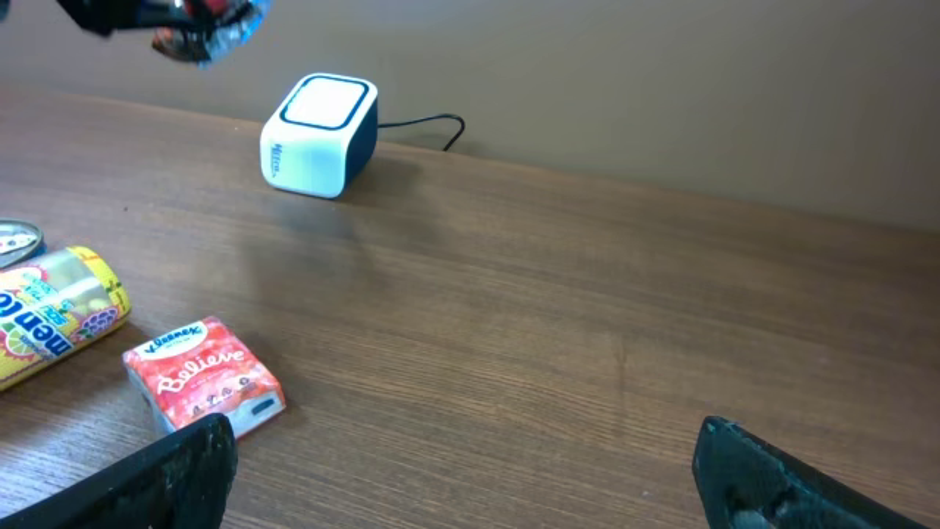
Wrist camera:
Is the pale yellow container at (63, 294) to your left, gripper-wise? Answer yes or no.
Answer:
Yes.
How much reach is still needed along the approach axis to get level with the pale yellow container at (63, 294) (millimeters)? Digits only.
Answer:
161
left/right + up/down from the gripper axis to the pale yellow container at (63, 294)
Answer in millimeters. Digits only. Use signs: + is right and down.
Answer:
[-227, 55]
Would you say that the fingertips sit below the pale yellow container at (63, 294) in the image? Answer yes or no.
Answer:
Yes.
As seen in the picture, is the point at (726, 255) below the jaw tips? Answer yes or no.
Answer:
No.
